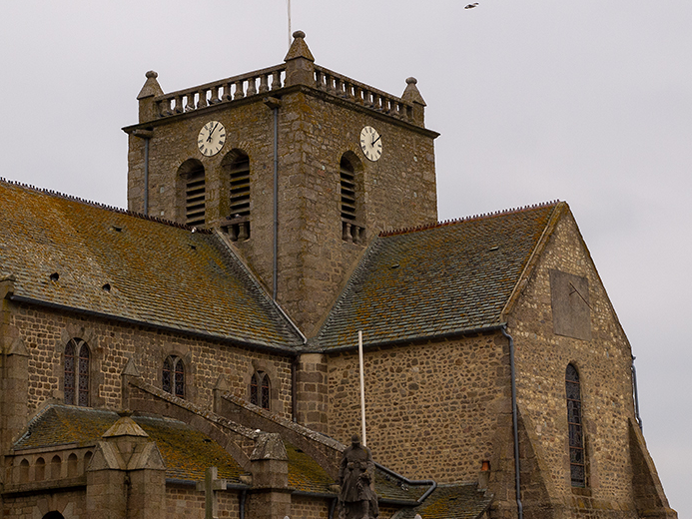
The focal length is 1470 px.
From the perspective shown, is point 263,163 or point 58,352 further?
point 263,163

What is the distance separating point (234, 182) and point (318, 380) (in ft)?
25.8

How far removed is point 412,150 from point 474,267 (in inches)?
328

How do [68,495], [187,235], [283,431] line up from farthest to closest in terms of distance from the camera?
[187,235], [283,431], [68,495]

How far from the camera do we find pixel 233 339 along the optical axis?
39.3 meters

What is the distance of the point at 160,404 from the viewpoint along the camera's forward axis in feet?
116

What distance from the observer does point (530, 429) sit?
37.4 metres

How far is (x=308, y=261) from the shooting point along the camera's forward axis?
4295cm

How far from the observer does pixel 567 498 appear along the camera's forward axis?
125 ft

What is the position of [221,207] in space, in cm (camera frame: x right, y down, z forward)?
(-387, -163, 4554)

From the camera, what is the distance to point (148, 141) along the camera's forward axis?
157 ft

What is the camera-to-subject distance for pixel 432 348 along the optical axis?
39.1 metres

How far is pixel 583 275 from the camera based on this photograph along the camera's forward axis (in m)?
41.8

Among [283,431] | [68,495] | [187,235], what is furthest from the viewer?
[187,235]

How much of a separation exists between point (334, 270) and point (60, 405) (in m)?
11.9

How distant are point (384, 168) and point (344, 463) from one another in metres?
22.6

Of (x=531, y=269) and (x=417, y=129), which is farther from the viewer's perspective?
(x=417, y=129)

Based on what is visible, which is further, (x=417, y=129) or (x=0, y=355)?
(x=417, y=129)

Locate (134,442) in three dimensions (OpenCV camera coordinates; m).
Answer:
(-4.42, 3.82, 30.83)

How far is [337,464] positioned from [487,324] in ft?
18.5

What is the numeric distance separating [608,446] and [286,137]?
43.1 feet

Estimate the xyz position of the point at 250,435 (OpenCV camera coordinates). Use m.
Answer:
(-2.19, 4.03, 33.71)

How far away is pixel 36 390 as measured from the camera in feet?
111
